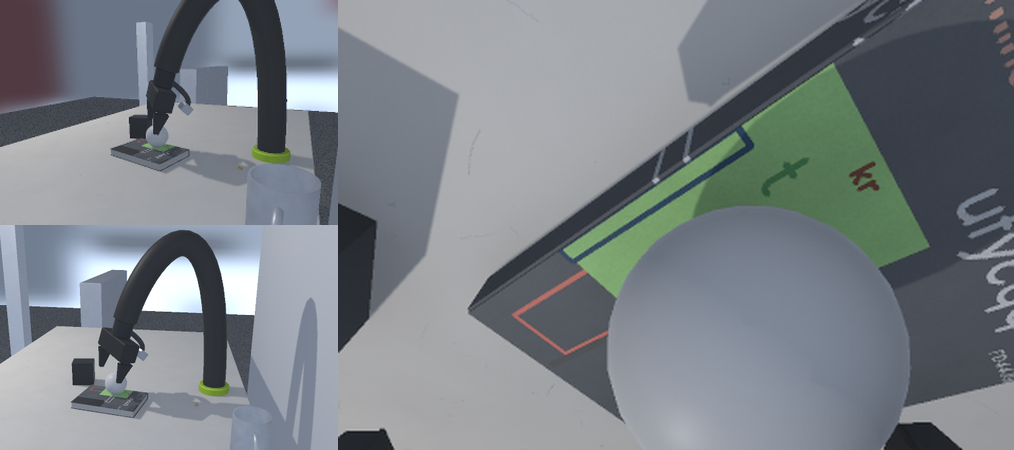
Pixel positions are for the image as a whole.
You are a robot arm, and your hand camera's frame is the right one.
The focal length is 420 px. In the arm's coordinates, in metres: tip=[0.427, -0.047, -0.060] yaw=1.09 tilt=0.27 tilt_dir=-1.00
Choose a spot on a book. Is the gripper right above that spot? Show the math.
Book: at (898, 160)
Spot straight below the gripper: (640, 446)
Offset right in the image ≈ 0.049 m
Offset up in the image ≈ 0.039 m
Image right, in the arm's axes = (cos(yaw), sin(yaw)) = (cos(1.09), sin(1.09)) = (0.462, 0.887)
Image up, in the arm's axes = (-sin(yaw), cos(yaw)) = (-0.887, 0.462)
Move = offset right × image right + offset up × image up = 0.049 × (0.462, 0.887) + 0.039 × (-0.887, 0.462) = (-0.012, 0.061) m
New position = tip + move = (0.427, -0.047) + (-0.012, 0.061) = (0.415, 0.014) m
Length of the move = √((-0.012)² + 0.061²) = 0.062 m
Lined up (within 0.02 m)? 0.062 ≥ 0.02, so no
